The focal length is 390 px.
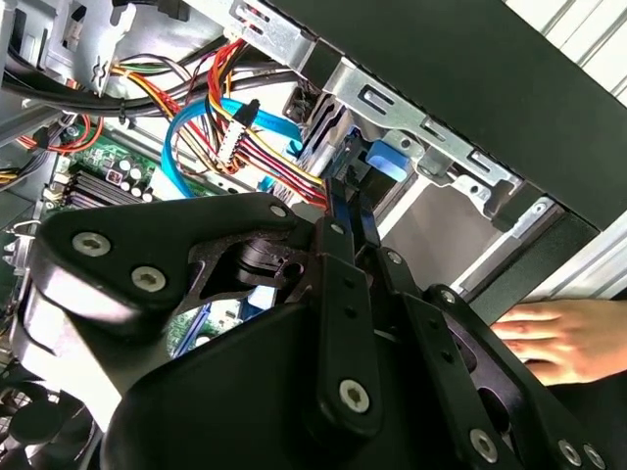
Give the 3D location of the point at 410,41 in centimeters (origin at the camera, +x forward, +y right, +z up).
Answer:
(11.5, 2.9, 5.7)

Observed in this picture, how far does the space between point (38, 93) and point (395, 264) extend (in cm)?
19.9

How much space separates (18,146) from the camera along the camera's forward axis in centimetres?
30.1

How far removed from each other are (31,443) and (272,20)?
1.213 feet

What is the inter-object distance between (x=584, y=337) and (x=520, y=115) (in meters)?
0.352

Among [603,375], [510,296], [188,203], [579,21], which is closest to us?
[188,203]

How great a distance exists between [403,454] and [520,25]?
0.389 ft

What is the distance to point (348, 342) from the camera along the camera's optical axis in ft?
0.247

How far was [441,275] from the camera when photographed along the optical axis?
0.707 ft

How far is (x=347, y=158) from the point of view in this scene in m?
0.158

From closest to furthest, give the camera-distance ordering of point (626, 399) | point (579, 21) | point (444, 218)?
point (444, 218) < point (579, 21) < point (626, 399)

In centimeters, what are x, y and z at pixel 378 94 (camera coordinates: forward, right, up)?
(12.7, 2.2, 4.6)

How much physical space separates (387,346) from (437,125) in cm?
8.0

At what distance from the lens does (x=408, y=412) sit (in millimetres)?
75

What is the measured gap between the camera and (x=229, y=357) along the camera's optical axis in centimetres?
7.0

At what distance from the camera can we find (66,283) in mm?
66

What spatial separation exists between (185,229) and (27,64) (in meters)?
0.163

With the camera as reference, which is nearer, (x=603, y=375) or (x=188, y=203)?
(x=188, y=203)

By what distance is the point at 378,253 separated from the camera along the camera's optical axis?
0.411ft

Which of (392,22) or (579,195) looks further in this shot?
(579,195)

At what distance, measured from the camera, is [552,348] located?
0.377m

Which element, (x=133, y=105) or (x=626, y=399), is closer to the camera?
(x=133, y=105)

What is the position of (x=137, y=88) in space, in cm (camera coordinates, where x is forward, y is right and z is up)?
(28.2, -12.8, 10.6)
